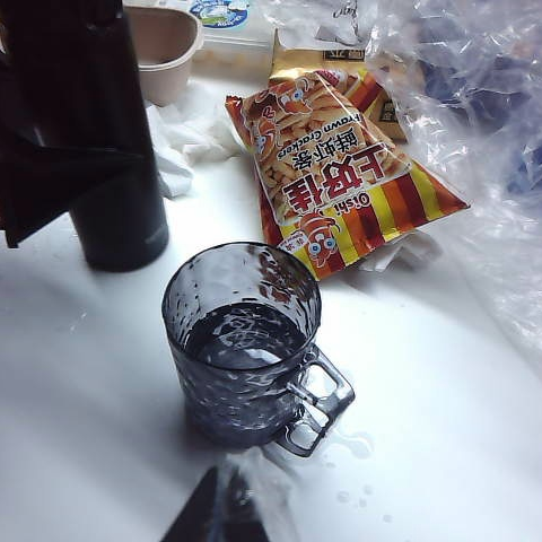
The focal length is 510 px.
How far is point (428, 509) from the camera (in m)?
0.28
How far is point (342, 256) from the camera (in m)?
0.36
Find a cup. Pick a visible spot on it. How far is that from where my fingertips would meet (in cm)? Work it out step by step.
Where the fingertips would meet: pixel (226, 469), depth ~ 9.6 cm
Cup: pixel (241, 304), depth ~ 30.3 cm
Ahead = object depth - fingertip depth = 30.3 - 9.6 = 20.7 cm
Right of the fingertips ~ -1.1 cm
Down from the fingertips ~ -1.6 cm
Total distance = sqrt(ahead**2 + right**2 + down**2) = sqrt(20.7**2 + (-1.1)**2 + (-1.6)**2) = 20.8 cm
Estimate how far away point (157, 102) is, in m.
0.48
